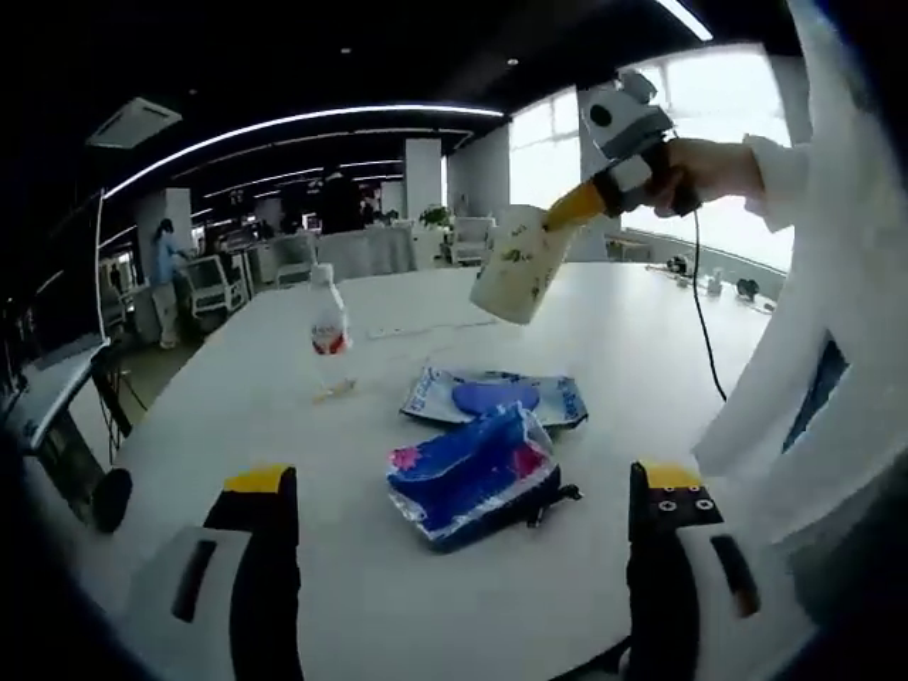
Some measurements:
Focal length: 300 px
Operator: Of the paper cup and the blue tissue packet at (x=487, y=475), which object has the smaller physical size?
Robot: The paper cup.
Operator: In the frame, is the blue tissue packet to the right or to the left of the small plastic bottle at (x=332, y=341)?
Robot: Right.
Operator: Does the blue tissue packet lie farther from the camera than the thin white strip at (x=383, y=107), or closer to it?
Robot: Closer.
